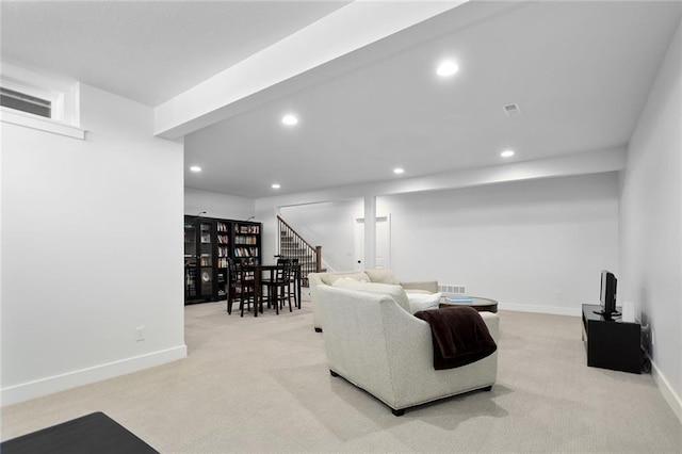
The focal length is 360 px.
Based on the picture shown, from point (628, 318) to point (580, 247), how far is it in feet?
9.80

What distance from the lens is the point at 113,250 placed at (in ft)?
11.1

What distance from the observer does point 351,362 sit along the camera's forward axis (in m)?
2.84

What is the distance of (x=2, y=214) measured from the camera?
2.75 metres

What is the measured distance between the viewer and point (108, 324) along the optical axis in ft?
10.8

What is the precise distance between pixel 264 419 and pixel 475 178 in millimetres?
5363

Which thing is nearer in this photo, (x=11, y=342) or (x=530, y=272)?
(x=11, y=342)

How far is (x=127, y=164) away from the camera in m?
3.50

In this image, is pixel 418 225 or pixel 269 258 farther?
pixel 269 258

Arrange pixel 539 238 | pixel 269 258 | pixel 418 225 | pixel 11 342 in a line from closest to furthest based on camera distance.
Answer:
pixel 11 342 → pixel 539 238 → pixel 418 225 → pixel 269 258

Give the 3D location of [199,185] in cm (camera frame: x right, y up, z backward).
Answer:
(-318, 92, -809)

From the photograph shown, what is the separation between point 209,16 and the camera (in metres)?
2.27

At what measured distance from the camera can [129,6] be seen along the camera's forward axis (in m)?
2.16

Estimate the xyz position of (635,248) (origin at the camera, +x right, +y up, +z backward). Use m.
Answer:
(3.37, -0.25, -4.12)

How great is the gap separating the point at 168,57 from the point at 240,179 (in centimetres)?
472

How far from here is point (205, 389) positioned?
9.61 ft

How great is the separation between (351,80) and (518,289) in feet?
17.8

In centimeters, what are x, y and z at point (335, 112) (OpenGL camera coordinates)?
(-6, 121, -381)

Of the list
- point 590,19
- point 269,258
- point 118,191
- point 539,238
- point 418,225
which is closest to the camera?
point 590,19

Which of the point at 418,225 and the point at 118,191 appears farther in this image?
the point at 418,225

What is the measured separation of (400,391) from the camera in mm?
2418

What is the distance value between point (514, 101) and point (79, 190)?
4116 millimetres

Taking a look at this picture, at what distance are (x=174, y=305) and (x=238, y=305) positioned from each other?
3862 mm
